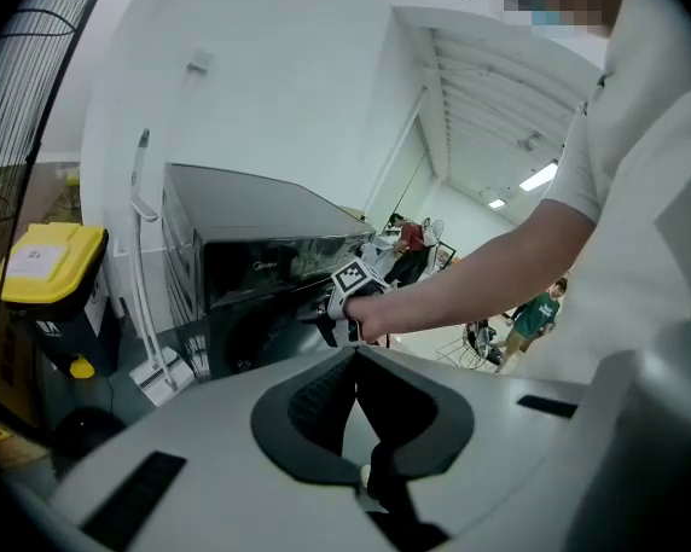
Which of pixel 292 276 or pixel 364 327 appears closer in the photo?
pixel 364 327

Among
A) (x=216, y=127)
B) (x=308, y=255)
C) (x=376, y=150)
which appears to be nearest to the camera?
(x=308, y=255)

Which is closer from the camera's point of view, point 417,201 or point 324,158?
point 324,158

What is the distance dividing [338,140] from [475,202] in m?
5.006

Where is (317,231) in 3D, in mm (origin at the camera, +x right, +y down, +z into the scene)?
(-64, -100, 400)

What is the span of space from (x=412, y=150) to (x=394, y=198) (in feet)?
3.015

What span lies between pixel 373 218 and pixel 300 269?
2.757 m

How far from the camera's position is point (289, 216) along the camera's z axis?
1.331 feet

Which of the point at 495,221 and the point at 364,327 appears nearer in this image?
the point at 364,327

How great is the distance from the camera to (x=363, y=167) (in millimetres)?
1605

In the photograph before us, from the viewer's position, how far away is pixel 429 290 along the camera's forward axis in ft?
0.841

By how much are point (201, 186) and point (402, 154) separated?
283.0cm

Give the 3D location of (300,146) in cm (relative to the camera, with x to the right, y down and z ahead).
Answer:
(-29.1, -79.7, 96.1)

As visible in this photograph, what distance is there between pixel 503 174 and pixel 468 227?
2.169m

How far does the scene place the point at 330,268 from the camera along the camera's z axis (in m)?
0.499

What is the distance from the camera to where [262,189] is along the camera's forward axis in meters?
0.516

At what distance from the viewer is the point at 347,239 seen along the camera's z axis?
47.9cm

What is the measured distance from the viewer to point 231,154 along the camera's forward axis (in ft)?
2.253

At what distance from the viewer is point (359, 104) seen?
3.382 feet

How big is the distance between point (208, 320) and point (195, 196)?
241mm

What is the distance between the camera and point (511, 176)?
2.335 m

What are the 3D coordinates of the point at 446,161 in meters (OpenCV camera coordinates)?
(2.498, -2.838, 3.638)

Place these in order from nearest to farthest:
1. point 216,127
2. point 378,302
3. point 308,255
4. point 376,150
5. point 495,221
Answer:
point 378,302, point 308,255, point 216,127, point 376,150, point 495,221
